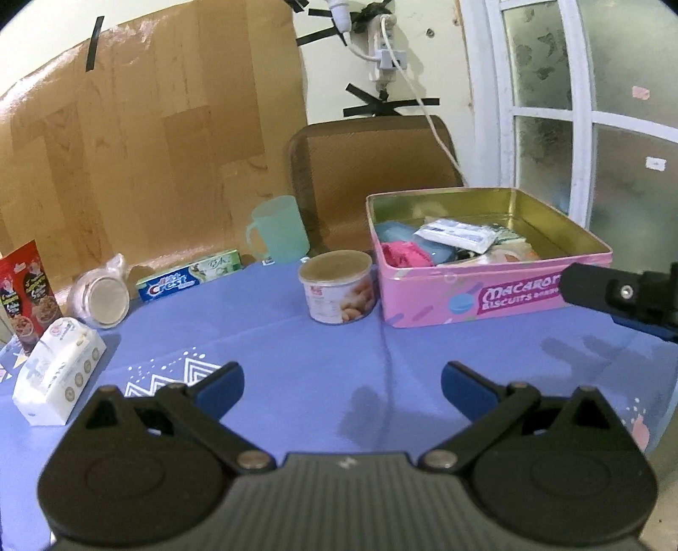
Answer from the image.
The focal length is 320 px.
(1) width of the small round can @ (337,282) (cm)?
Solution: It's about 7.4 cm across.
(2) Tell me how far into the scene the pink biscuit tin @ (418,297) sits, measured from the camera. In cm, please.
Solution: The camera is 30.6 cm from the pink biscuit tin @ (418,297).
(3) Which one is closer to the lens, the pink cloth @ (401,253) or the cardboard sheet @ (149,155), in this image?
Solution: The pink cloth, I think.
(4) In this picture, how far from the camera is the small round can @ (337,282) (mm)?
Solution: I'd estimate 322 mm.
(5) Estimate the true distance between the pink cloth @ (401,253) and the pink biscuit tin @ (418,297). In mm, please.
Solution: Estimated: 75 mm.
